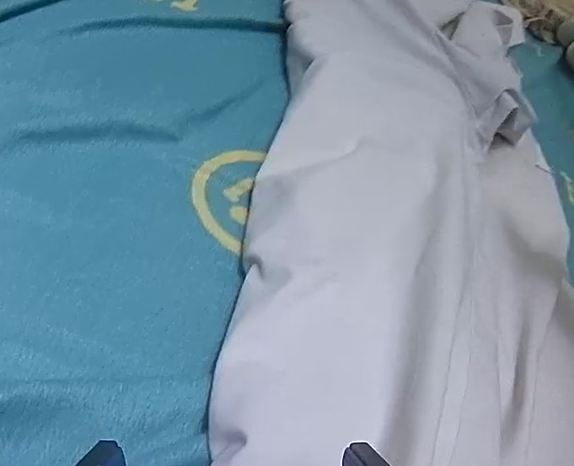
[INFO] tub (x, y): not in the image
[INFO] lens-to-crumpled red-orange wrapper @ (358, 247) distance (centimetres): no crumpled red-orange wrapper in view
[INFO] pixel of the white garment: (399, 258)
